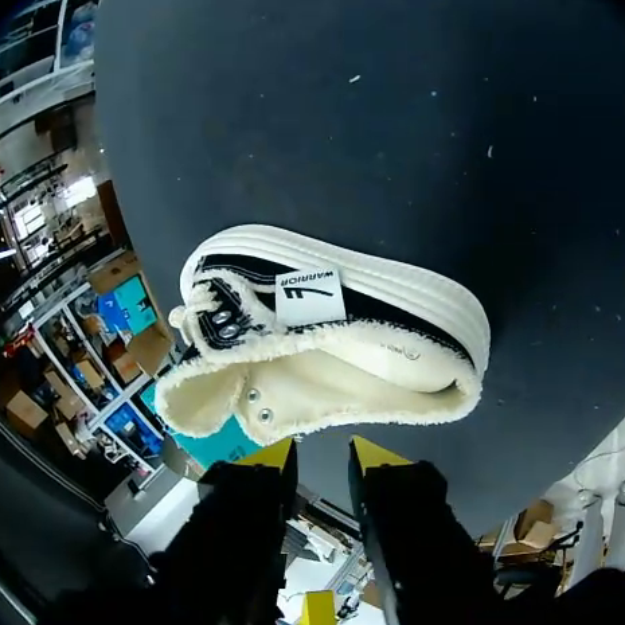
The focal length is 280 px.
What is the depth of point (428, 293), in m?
0.13
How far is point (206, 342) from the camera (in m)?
0.14
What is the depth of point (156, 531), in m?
2.48
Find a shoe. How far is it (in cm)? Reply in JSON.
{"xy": [327, 336], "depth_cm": 12.7}
